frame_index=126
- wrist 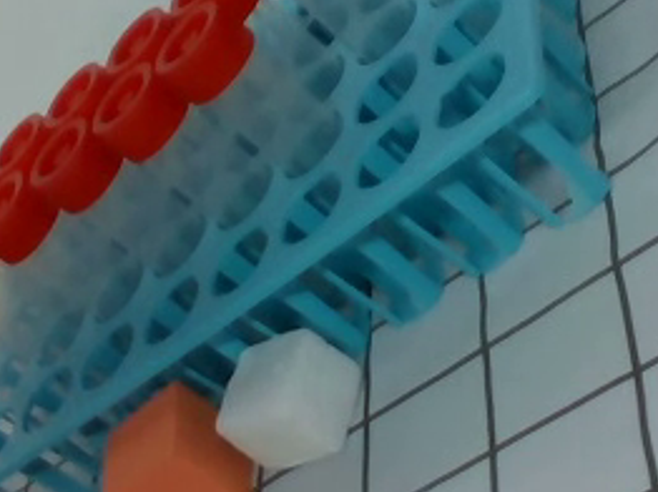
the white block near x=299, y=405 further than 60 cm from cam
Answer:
No.
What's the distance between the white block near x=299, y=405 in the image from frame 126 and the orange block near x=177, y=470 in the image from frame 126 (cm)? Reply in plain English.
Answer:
The orange block near x=177, y=470 in the image from frame 126 lies at a distance from the white block near x=299, y=405 in the image from frame 126 of about 4.3 cm.
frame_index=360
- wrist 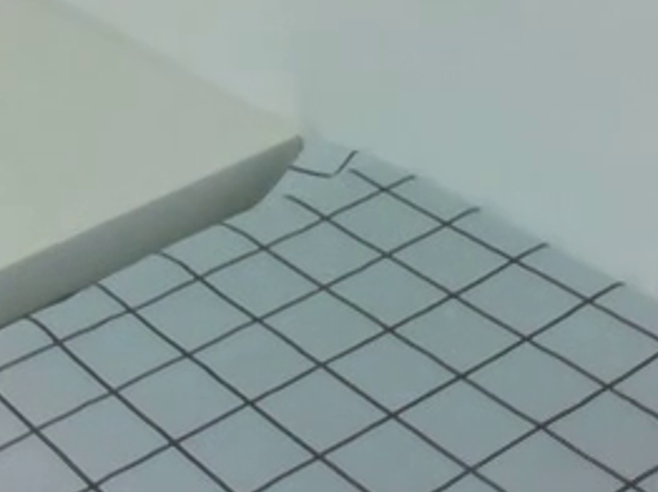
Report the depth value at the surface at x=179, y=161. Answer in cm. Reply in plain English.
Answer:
The surface at x=179, y=161 has a depth from the camera of 80.8 cm.
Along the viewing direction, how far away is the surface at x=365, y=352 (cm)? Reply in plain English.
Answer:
The surface at x=365, y=352 lies at roughly 66.3 cm from the camera.
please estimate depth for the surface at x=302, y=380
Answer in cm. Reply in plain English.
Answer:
In camera coordinates, the surface at x=302, y=380 has a depth of 64.5 cm.
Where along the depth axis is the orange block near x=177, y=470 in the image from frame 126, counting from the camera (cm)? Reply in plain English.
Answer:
The depth of the orange block near x=177, y=470 in the image from frame 126 is 44.0 cm.
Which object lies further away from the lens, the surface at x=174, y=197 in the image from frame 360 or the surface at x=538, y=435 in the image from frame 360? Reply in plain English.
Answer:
Of the surface at x=174, y=197 in the image from frame 360 and the surface at x=538, y=435 in the image from frame 360, the one farther from the camera is the surface at x=174, y=197 in the image from frame 360.
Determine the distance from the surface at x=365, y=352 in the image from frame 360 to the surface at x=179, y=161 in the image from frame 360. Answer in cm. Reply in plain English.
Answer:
The vector from the surface at x=365, y=352 in the image from frame 360 to the surface at x=179, y=161 in the image from frame 360 has a length of 19.7 cm.
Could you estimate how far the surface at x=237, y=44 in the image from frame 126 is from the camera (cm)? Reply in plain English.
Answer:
Looking through the camera, the surface at x=237, y=44 in the image from frame 126 is about 43.9 cm away.
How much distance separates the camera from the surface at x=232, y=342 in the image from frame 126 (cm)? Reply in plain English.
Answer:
The surface at x=232, y=342 in the image from frame 126 is at a depth of 45.8 cm.
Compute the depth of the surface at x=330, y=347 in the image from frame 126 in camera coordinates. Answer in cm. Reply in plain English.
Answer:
The surface at x=330, y=347 in the image from frame 126 lies at roughly 44.4 cm from the camera.
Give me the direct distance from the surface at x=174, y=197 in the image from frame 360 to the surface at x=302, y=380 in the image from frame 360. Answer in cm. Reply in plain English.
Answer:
As the crow flies, the surface at x=174, y=197 in the image from frame 360 to the surface at x=302, y=380 in the image from frame 360 is 17.0 cm.
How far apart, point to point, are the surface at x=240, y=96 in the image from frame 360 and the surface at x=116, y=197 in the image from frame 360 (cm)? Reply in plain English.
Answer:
Between the surface at x=240, y=96 in the image from frame 360 and the surface at x=116, y=197 in the image from frame 360, the distance is 10.2 cm.
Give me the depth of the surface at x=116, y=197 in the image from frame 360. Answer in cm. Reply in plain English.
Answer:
The camera depth at the surface at x=116, y=197 in the image from frame 360 is 77.9 cm.
